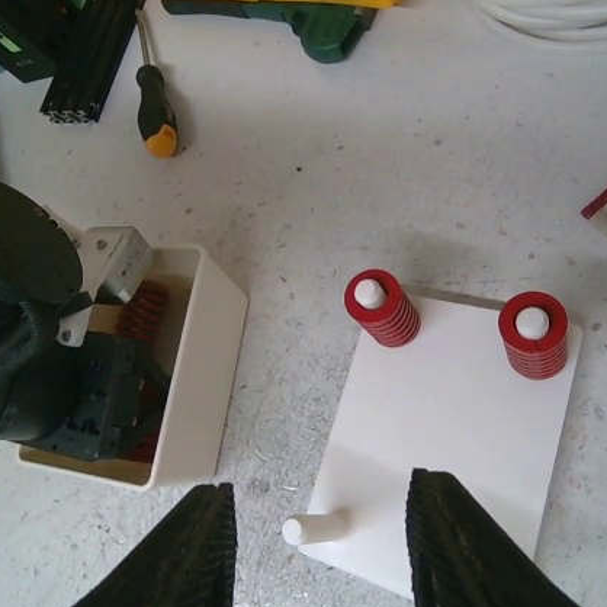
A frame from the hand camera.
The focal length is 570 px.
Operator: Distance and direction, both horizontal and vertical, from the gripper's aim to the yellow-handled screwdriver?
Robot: The offset is 131 millimetres to the left and 9 millimetres up.
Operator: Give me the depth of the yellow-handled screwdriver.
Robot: That's 460 millimetres.
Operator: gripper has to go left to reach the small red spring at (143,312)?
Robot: Yes
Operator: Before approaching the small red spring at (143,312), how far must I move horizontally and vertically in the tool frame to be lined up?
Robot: The sideways and vertical offset from the gripper's axis to the small red spring at (143,312) is 120 millimetres to the left and 108 millimetres down.
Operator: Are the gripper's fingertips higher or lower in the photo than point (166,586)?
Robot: The gripper's fingertips are higher in the photo.
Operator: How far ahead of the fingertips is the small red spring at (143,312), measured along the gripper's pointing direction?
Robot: 281 millimetres from the fingertips.
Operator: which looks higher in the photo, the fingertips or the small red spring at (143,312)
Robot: In the photo, the small red spring at (143,312) appears higher than the fingertips.
